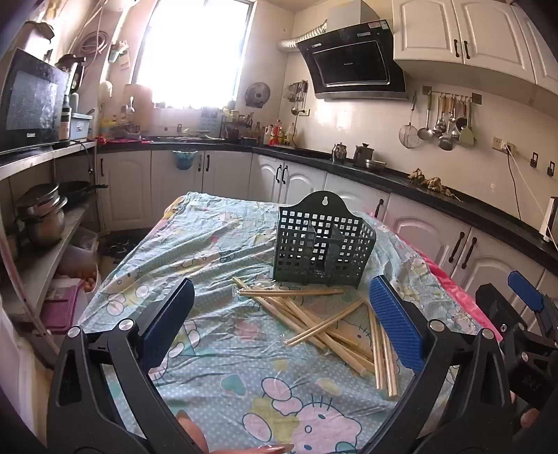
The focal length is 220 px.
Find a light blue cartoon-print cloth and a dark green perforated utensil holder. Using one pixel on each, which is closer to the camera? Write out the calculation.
Light blue cartoon-print cloth: at (216, 251), depth ~ 43.7 cm
Dark green perforated utensil holder: at (324, 244), depth ~ 37.5 cm
Comparison: 37.5 < 43.7
Answer: dark green perforated utensil holder
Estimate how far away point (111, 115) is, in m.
1.269
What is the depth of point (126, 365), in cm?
4.1
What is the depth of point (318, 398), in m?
0.176
